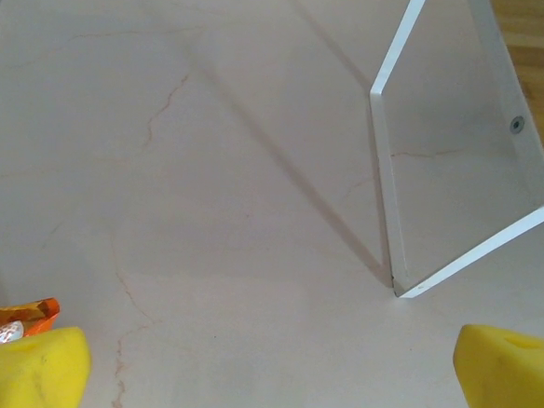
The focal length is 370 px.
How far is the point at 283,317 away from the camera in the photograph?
26.8 centimetres

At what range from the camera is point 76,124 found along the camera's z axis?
322mm

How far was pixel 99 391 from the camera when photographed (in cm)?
23.6

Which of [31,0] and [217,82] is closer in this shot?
[217,82]

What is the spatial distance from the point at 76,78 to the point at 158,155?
0.119 m

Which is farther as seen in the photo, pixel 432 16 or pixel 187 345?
pixel 432 16

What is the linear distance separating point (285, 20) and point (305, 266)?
0.278m

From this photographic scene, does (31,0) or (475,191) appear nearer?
(475,191)

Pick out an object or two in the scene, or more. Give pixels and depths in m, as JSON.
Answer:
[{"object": "flat orange snack bag", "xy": [8, 319], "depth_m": 0.207}]

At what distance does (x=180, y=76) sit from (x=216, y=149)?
0.300 feet

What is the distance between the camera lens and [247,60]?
1.225 ft

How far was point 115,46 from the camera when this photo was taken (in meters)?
0.365

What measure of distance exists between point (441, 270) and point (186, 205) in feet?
0.631

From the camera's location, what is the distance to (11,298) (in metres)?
0.255

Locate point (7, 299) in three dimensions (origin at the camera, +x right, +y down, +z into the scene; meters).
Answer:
(-0.189, 0.068, 0.255)

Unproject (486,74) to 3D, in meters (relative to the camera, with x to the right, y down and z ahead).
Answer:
(0.231, -0.139, 0.396)

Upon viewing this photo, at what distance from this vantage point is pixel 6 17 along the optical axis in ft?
1.208

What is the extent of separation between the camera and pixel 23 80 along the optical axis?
0.337 m
